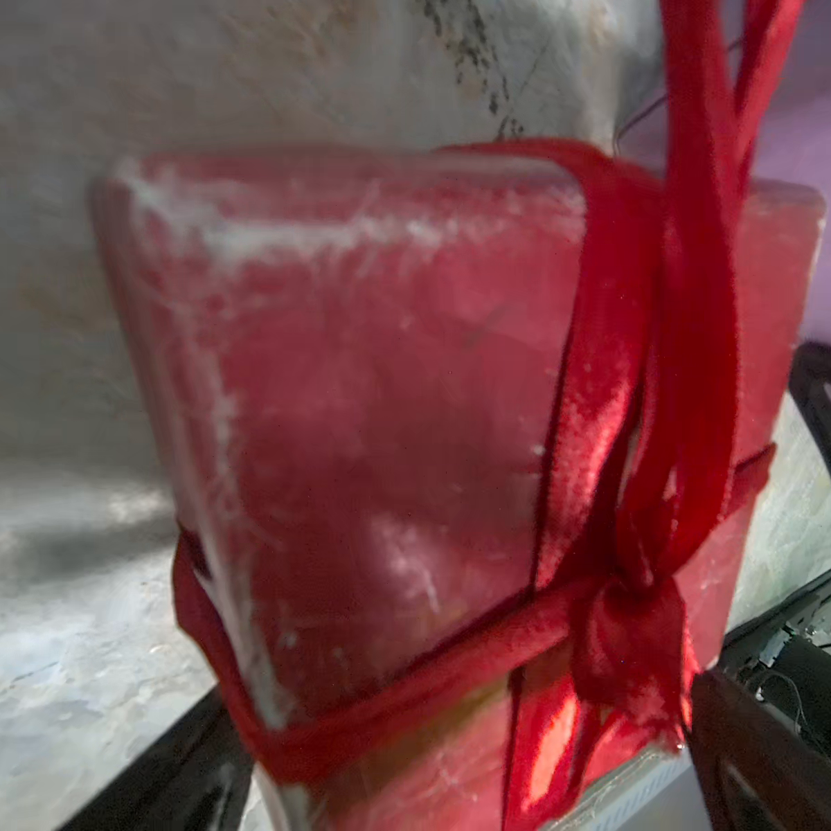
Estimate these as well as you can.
Looking at the image, how far left or right of the fingertips is the red ribbon bow at pixel (651,344)? Tell me briefly.
Answer: Around 28 millimeters right.
How far is the red ribbon bow at pixel (651,344) in front of your fingers, counting only the direction they point? Tell me briefly.
Answer: 8 millimeters more.
In the robot's wrist image, does the tool tip move up or down to aim at the red ribbon bow at pixel (651,344)? Answer in a sentence.
Answer: Move the hand up.
